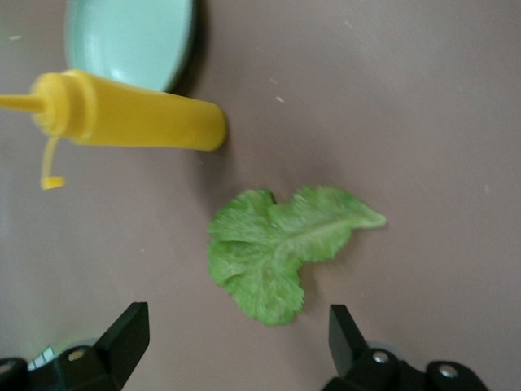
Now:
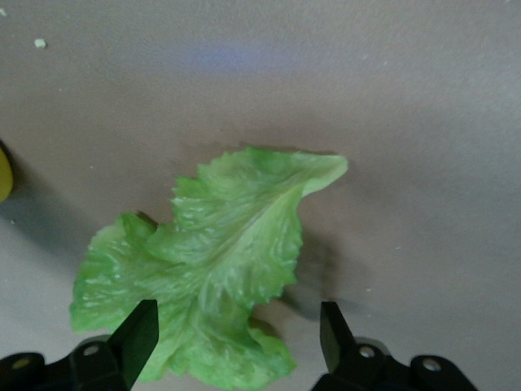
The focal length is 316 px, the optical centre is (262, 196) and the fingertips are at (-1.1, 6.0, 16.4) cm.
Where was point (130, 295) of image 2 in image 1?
[244, 227]
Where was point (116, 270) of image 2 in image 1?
[247, 211]
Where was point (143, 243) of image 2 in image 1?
[267, 207]
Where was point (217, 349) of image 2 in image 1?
[263, 284]
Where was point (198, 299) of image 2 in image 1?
[273, 250]
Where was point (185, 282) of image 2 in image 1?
[272, 237]
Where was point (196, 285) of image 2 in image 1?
[276, 243]
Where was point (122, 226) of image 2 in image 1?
[261, 193]
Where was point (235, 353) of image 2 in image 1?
[274, 290]
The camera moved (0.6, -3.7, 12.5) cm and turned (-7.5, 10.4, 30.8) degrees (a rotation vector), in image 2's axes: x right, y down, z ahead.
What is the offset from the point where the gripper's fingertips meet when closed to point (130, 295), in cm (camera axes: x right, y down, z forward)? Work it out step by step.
Match in image 1: (244, 227)
Lens distortion: small
With the camera's turn undone = (244, 227) rotated by (7.5, -10.4, -30.8) degrees = (196, 208)
Parallax in y = 208 − 295 = -87 px
Pixels from centre = 208 − 196 = 12 px
Depth = (focal length × move down − pixels from centre × move ahead) / parallax = (316 × (-3.7) − 12 × 12.5) / (-87) = (-1169.2 − 150) / (-87) = -1319.2 / (-87) = 15.2 cm
Right of the camera = (x − centre x) × depth / focal length = (130 − 262) × 15.2 / 316 = -6.3 cm
Down from the camera = (y − centre y) × depth / focal length = (295 − 196) × 15.2 / 316 = 4.8 cm
Offset = (right, down, depth) − fingertips = (-6.3, 4.8, 15.2) − (-1.1, 6.0, 16.4) = (-5.2, -1.2, -1.2) cm
Would the fingertips close on that exact spot? no
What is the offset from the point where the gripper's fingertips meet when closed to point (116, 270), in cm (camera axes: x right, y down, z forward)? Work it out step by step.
Match in image 1: (247, 211)
Lens distortion: small
With the camera's turn undone = (247, 211) rotated by (7.5, -10.4, -30.8) degrees = (190, 192)
Parallax in y = 192 − 270 = -78 px
Pixels from centre = 192 − 196 = -4 px
Depth = (focal length × move down − pixels from centre × move ahead) / parallax = (316 × (-3.7) − (-4) × 12.5) / (-78) = (-1169.2 − (-50)) / (-78) = -1119.2 / (-78) = 14.3 cm
Right of the camera = (x − centre x) × depth / focal length = (116 − 262) × 14.3 / 316 = -6.6 cm
Down from the camera = (y − centre y) × depth / focal length = (270 − 196) × 14.3 / 316 = 3.3 cm
Offset = (right, down, depth) − fingertips = (-6.6, 3.3, 14.3) − (-1.1, 6.0, 16.4) = (-5.5, -2.7, -2.1) cm
Would the fingertips close on that exact spot? no
